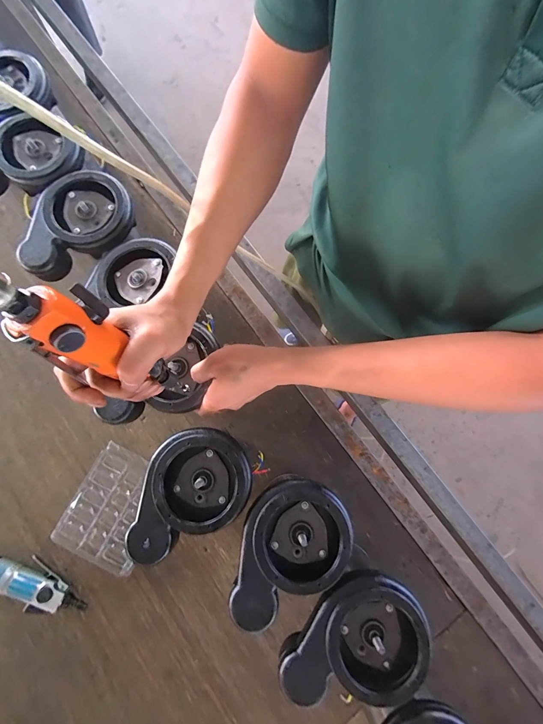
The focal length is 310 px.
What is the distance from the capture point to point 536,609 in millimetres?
497

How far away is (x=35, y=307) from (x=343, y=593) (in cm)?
40.3

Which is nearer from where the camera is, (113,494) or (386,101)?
(386,101)

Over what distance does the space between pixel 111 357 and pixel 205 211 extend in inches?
6.69

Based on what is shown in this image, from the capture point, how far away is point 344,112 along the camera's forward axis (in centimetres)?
24.9

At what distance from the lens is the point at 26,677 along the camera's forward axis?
1.524 feet

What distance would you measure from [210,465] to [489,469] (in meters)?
1.508

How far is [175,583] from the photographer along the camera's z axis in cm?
48.6

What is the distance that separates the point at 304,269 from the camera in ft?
1.705

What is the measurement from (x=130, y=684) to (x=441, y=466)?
1.277 m

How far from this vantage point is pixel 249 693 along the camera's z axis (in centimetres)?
46.5

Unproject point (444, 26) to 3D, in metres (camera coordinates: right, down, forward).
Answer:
(0.100, -0.193, 0.177)

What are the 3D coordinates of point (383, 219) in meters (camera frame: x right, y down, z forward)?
(0.106, -0.135, 0.290)

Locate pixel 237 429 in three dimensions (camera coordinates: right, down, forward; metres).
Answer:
(-0.062, 0.122, 0.553)

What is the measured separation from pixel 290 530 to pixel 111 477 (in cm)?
32.5

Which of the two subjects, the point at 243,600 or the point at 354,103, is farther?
the point at 243,600

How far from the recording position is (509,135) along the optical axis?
0.185 m

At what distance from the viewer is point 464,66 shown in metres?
0.180

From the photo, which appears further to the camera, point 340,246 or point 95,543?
point 95,543

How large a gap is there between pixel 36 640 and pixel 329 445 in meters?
0.549

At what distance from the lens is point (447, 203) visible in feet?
0.781

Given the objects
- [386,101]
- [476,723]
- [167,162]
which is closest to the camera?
[386,101]

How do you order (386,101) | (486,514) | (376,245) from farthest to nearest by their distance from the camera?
(486,514), (376,245), (386,101)
